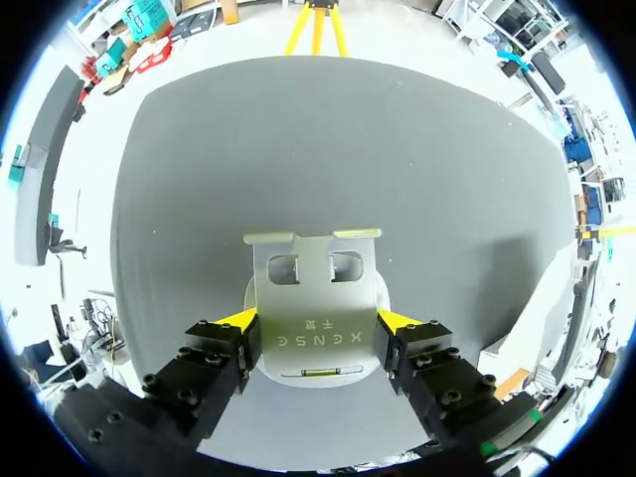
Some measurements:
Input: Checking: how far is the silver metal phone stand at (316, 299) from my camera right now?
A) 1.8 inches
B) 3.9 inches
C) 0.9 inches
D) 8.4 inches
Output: B
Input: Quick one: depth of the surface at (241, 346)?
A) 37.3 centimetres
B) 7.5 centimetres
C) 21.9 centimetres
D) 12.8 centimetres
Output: B
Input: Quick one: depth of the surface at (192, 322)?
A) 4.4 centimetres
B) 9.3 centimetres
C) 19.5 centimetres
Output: C
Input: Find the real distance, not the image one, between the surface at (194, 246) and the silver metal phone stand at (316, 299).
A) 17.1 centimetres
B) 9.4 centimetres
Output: A
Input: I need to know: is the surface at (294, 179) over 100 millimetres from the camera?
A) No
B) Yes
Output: B
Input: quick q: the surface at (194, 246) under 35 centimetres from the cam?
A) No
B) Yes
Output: B
